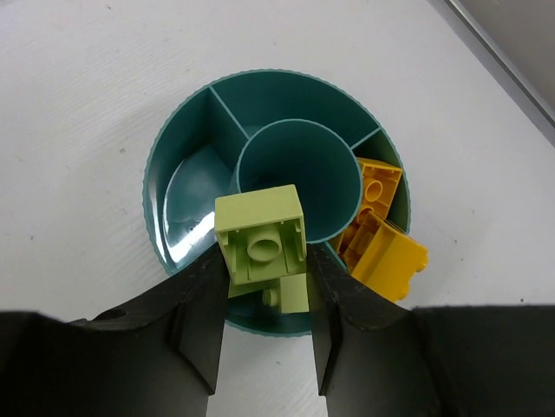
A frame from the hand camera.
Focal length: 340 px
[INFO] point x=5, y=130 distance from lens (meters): 0.242
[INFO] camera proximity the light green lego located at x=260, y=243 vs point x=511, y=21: light green lego located at x=260, y=243
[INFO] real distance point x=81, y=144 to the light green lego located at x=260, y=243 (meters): 0.194
